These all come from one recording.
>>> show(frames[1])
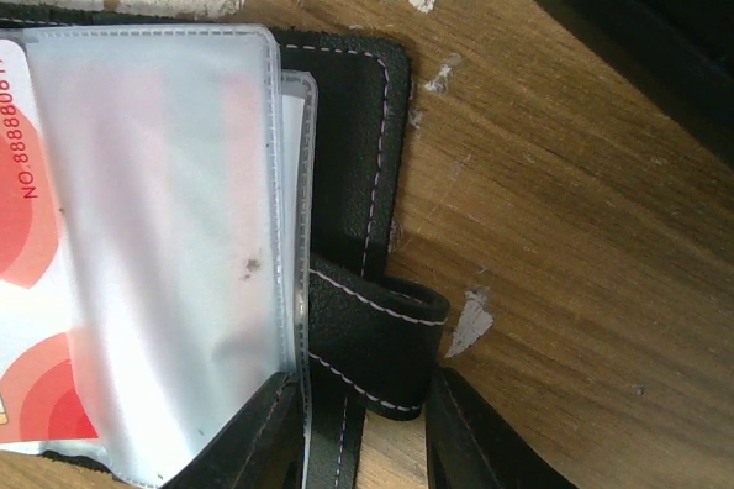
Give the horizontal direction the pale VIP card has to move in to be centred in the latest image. right
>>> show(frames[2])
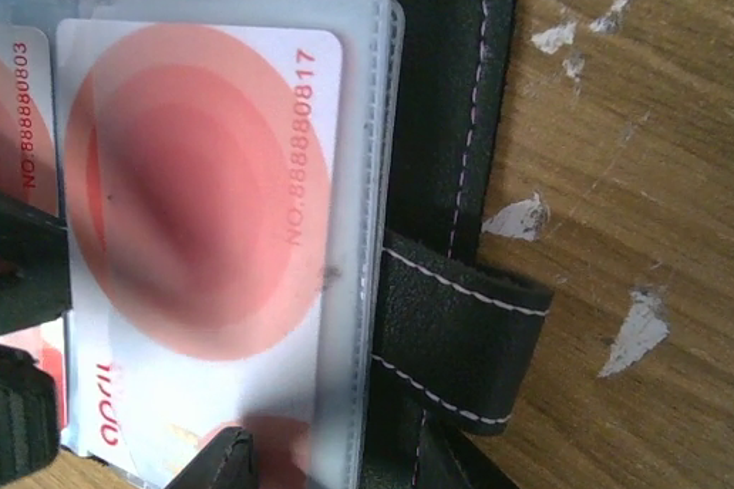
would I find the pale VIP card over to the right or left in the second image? left
